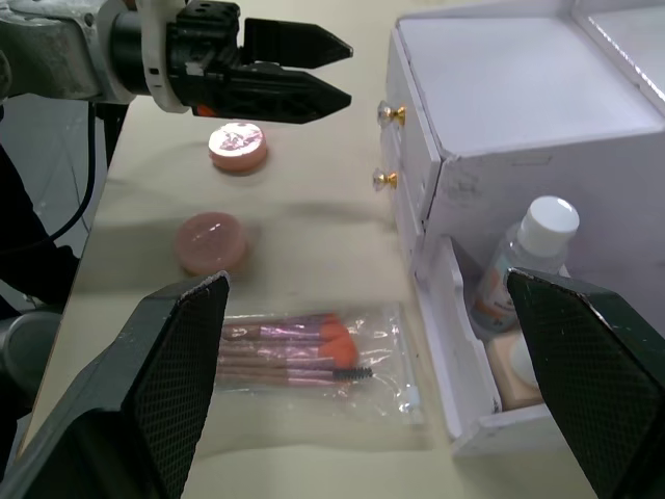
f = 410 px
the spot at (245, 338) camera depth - 27.0 cm
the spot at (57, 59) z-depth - 22.8 cm
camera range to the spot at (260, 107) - 23.2 cm
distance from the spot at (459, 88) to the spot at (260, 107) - 11.8 cm
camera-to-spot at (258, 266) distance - 30.9 cm
